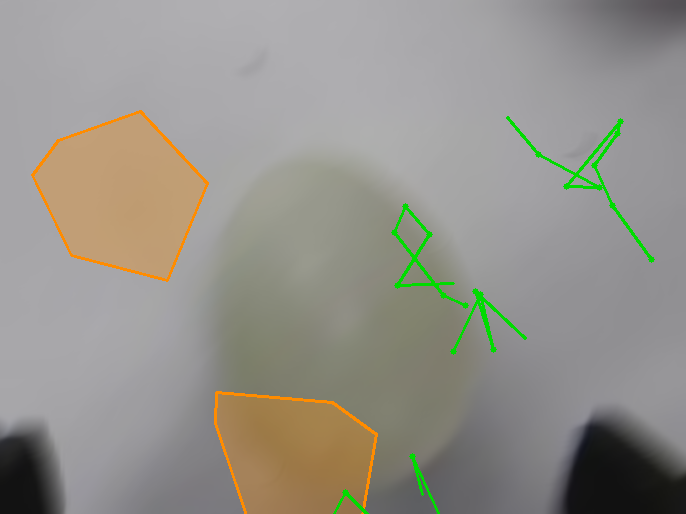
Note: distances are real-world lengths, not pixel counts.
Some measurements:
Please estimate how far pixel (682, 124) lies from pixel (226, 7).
8 cm.
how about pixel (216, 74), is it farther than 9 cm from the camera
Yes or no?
Yes.
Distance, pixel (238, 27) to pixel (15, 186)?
5 cm.
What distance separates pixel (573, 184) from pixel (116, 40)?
9 cm.
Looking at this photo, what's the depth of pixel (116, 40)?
18 cm.
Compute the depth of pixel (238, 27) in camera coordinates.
18 cm.
